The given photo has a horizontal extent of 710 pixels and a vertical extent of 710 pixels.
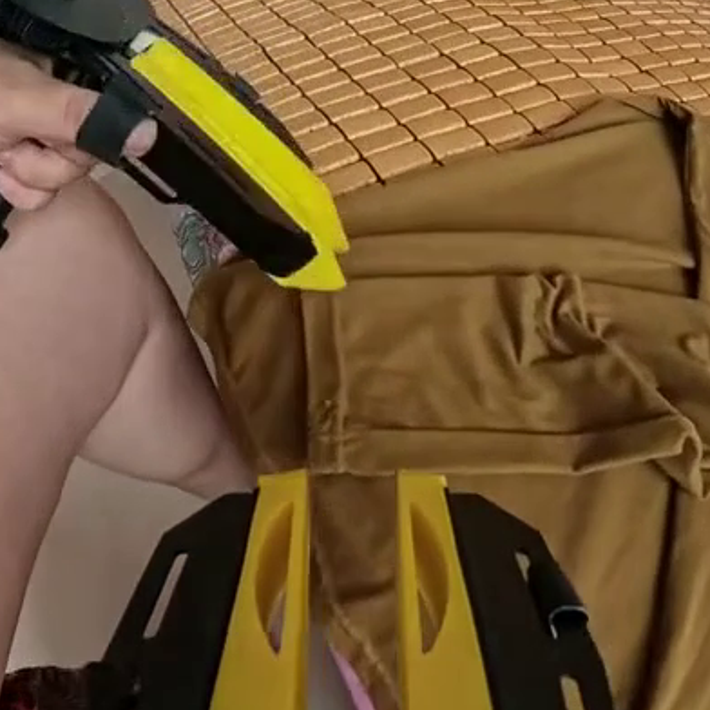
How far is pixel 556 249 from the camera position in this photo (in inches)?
13.57

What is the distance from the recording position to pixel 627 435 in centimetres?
27.3

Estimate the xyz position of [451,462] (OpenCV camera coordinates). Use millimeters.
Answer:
(56, 60, 284)

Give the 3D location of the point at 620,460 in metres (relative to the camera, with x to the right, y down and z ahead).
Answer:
(0.154, 0.055, 0.267)

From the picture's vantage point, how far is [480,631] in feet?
0.232

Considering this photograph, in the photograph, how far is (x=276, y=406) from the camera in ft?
1.085

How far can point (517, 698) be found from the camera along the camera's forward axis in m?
0.058

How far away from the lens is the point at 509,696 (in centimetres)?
5.9

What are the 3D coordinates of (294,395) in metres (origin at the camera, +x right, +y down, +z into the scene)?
(-0.040, 0.025, 0.328)

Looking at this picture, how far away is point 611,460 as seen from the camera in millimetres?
268

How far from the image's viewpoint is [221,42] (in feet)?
1.806

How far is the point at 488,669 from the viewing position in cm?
6.4
